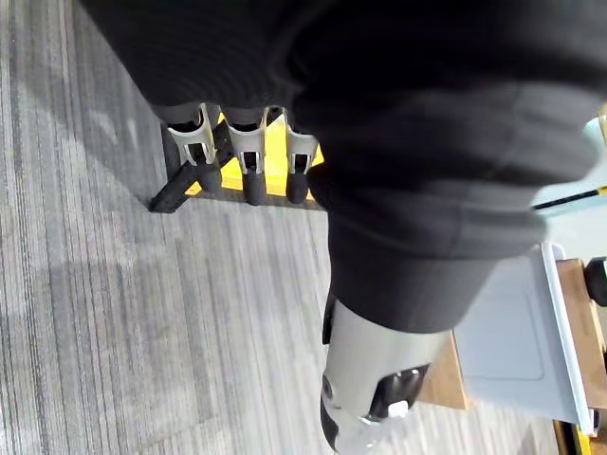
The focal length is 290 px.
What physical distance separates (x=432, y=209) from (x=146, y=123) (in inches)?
28.47

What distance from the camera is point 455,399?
1.067 metres

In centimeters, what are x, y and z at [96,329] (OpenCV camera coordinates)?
(-36.6, 15.8, 48.9)

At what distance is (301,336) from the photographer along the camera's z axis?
30.48 inches

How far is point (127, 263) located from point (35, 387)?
22.1 cm

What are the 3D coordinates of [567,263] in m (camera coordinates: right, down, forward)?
(0.763, 0.081, 0.850)

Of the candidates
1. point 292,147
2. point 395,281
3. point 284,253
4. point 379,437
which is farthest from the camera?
point 284,253

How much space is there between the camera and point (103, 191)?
54.3 centimetres

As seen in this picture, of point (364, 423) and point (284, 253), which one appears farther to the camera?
point (284, 253)

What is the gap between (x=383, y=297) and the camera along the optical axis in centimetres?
6.6

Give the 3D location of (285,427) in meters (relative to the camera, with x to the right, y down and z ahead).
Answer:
(-0.059, 0.451, 0.676)

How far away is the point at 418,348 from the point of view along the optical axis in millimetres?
69

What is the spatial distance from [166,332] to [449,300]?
0.610m

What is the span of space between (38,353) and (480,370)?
1.216 metres

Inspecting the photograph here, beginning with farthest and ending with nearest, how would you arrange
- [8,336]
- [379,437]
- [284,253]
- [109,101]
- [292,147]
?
[284,253], [109,101], [8,336], [292,147], [379,437]

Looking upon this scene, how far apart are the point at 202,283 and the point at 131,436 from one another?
284 mm

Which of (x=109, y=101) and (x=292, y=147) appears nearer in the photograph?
(x=292, y=147)

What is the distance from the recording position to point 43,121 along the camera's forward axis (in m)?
0.499

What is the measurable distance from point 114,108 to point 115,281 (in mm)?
348

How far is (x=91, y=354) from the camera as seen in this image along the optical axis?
18.82 inches

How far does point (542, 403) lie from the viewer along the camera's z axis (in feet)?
2.900

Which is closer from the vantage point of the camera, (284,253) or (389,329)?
(389,329)

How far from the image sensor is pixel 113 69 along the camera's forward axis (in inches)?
23.60
